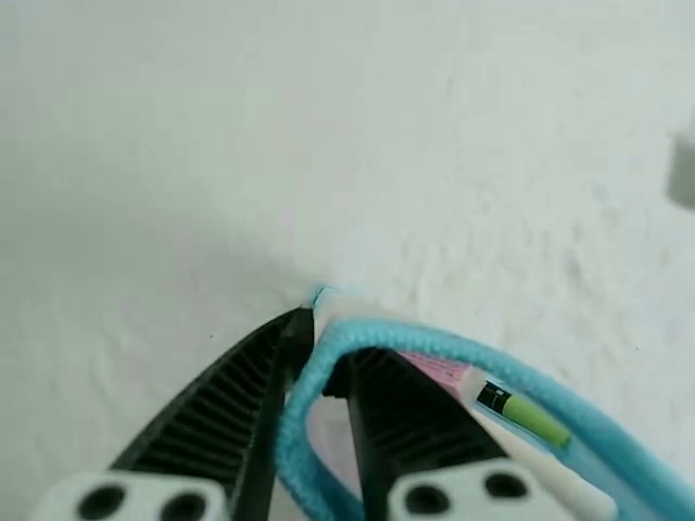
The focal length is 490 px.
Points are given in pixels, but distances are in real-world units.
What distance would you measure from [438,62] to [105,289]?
7.99 inches

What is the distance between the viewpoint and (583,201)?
0.862 feet

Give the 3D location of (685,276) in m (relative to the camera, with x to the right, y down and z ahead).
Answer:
(0.192, 0.012, 0.272)

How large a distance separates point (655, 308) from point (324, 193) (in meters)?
0.19

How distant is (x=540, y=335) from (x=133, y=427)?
0.726 ft

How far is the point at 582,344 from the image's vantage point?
271mm

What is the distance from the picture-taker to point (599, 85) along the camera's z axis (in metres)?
0.26

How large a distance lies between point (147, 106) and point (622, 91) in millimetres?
243

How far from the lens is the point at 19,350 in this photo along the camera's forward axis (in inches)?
9.81

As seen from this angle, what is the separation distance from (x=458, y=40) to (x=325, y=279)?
0.14m

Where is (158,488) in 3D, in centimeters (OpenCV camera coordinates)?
(-2.6, 3.5, 7.4)

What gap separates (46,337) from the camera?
0.25 m

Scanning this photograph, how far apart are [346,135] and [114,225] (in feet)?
0.41

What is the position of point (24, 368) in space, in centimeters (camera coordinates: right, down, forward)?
(-15.7, 5.8, 25.0)

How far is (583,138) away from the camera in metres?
0.26

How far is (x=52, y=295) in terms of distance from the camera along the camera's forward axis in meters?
0.25

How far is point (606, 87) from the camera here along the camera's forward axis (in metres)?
0.26

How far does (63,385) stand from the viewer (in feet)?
0.83
